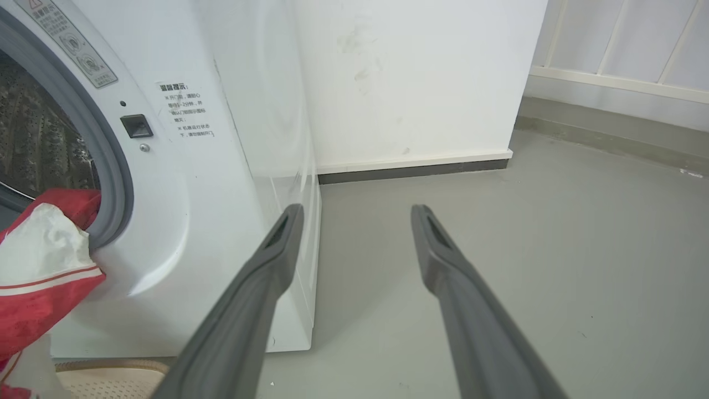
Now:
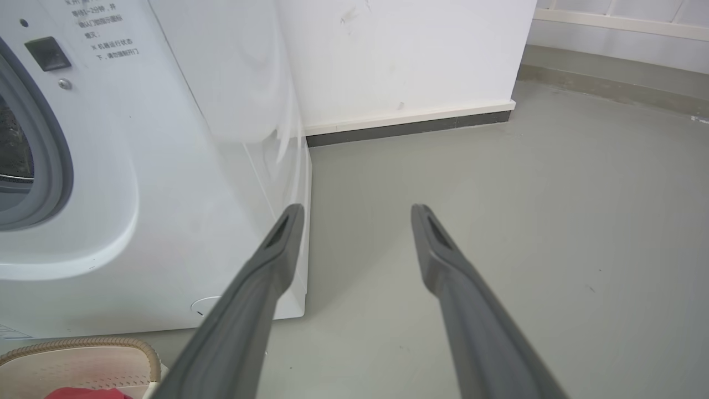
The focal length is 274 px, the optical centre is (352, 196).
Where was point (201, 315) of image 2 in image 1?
hidden
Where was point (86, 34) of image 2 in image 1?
[175, 119]
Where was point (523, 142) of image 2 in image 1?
[520, 189]
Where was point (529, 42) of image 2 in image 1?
[527, 95]
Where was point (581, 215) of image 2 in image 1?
[575, 262]
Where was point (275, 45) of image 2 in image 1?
[299, 100]
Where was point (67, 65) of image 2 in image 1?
[150, 135]
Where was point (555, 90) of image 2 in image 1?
[551, 139]
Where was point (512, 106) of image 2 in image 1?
[509, 155]
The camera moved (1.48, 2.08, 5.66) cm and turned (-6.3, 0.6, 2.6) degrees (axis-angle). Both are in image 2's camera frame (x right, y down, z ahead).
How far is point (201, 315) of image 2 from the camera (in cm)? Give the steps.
Match in image 1: hidden, so can't triangulate
Depth ≈ 44.6 cm
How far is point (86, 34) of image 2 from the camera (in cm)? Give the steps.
Match in image 1: (175, 119)
Lens distortion: too large to triangulate
Depth ≈ 17.2 cm
